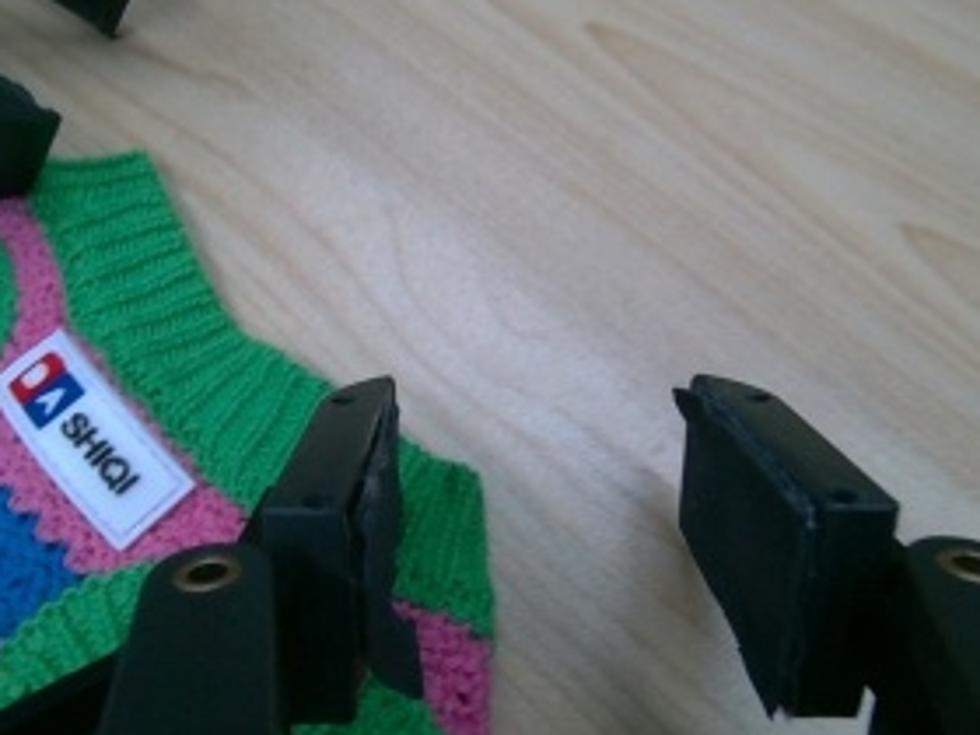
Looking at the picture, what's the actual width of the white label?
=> For the white label, the width is 1.6 centimetres.
